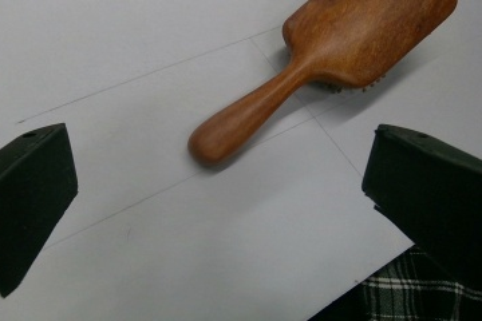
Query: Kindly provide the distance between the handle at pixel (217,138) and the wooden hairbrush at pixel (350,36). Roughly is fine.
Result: roughly 12 cm
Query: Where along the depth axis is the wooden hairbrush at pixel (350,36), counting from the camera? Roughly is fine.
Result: roughly 21 cm
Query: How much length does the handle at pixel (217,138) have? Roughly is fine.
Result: roughly 10 cm
